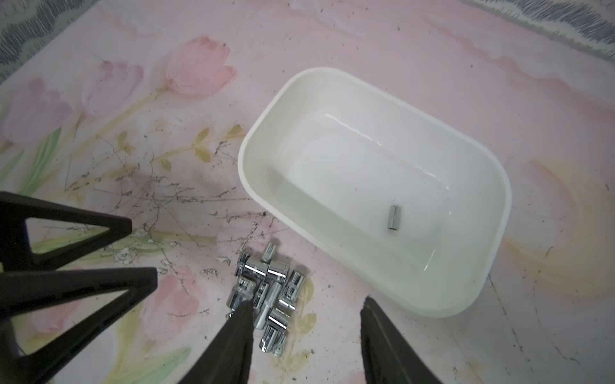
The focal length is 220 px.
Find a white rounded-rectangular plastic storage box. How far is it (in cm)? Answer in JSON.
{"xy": [342, 152], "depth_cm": 28.0}
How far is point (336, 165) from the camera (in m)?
0.275
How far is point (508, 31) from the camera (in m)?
0.329
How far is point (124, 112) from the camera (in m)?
0.310
